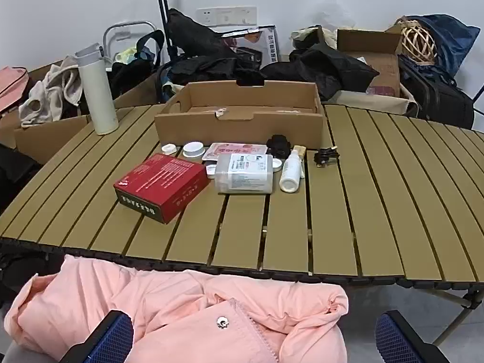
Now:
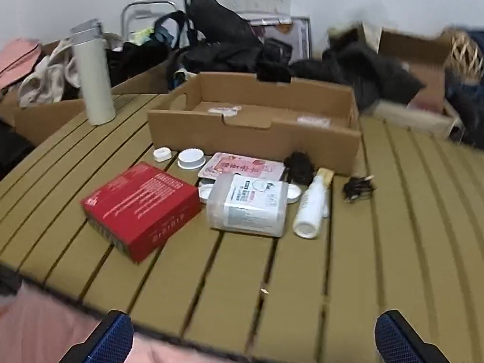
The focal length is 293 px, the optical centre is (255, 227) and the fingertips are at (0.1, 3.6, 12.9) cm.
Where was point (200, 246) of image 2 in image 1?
[212, 207]
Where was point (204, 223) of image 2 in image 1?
[213, 190]
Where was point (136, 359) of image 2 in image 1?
[179, 276]
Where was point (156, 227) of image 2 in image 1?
[178, 194]
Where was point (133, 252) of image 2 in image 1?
[163, 213]
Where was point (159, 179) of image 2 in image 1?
[174, 162]
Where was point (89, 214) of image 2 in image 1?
[121, 194]
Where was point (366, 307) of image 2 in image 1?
[341, 234]
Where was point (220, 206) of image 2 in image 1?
[225, 174]
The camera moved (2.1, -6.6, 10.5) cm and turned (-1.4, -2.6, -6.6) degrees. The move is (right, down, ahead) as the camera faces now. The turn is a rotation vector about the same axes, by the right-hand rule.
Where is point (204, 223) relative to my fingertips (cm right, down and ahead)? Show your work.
Same point in image 1: (213, 190)
Lens distortion: small
With the camera's turn undone = (213, 190) rotated by (1.4, 2.6, 6.6) degrees = (231, 179)
Disparity in y = 179 - 223 = -44 px
Pixels from centre = 179 - 227 = -48 px
Depth = (focal length × move down - pixels from centre × move ahead) / disparity = (293 × (-6.6) - (-48) × 10.5) / (-44) = (-1933.8 - (-504)) / (-44) = -1429.8 / (-44) = 32.5 cm
Right of the camera = (x - centre x) × depth / focal length = (204 - 255) × 32.5 / 293 = -5.7 cm
Down from the camera = (y - centre y) × depth / focal length = (223 - 227) × 32.5 / 293 = -0.4 cm
From the fingertips = (right, down, depth) - fingertips = (-5.7, -0.4, 32.5) - (0.1, 3.6, 12.9) = (-5.8, -4.0, 19.6) cm
Between the fingers? no
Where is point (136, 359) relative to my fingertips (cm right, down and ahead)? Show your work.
Same point in image 1: (179, 276)
Lens distortion: too large to triangulate
Depth ≈ 19.8 cm
Right of the camera ≈ -9.2 cm
Down from the camera ≈ 10.3 cm
From the fingertips = (right, down, depth) - fingertips = (-9.2, 10.3, 19.8) - (0.1, 3.6, 12.9) = (-9.3, 6.7, 6.9) cm
Between the fingers? no
